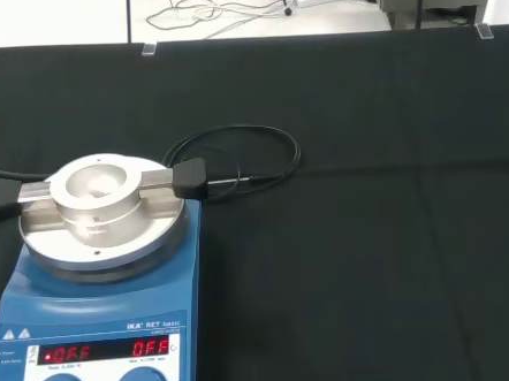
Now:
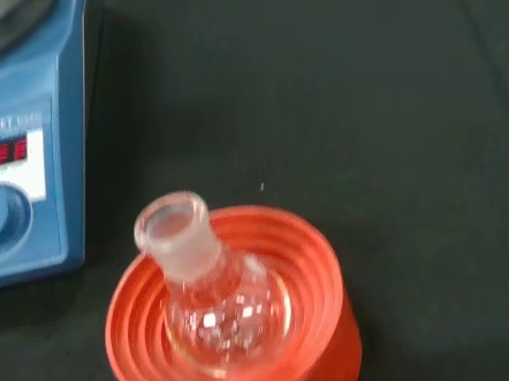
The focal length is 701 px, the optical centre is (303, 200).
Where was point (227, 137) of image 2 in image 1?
[286, 346]
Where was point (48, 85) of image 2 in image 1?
[184, 302]
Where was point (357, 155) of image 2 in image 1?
[373, 377]
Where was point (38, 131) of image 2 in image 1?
[176, 335]
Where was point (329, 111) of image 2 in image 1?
[356, 339]
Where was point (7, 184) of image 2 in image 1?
[154, 369]
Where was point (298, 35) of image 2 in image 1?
[336, 275]
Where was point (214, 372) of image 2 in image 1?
out of view
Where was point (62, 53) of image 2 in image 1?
[192, 278]
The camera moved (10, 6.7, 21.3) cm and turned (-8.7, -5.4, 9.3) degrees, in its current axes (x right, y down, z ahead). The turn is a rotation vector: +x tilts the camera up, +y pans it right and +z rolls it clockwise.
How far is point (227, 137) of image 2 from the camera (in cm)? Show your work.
Match in image 1: (286, 346)
Lens distortion: small
With the camera's turn undone = (286, 346) rotated by (8.7, 5.4, -9.3) degrees = (367, 234)
Shift in x = 367 − 227 = 140 px
Pixels from centre = 367 − 303 = 64 px
Depth = (focal length × move right − pixels from centre × move ahead) / shift = (701 × 10 − 64 × 21.3) / 140 = (7010 − 1363.2) / 140 = 5646.8 / 140 = 40.3 cm
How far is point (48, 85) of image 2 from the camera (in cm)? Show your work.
Match in image 1: (184, 302)
Lens distortion: small
With the camera's turn undone = (184, 302) rotated by (8.7, 5.4, -9.3) degrees = (261, 207)
Shift in x = 261 − 48 = 213 px
Pixels from centre = 261 − 303 = -42 px
Depth = (focal length × move right − pixels from centre × move ahead) / shift = (701 × 10 − (-42) × 21.3) / 213 = (7010 − (-894.6)) / 213 = 7904.6 / 213 = 37.1 cm
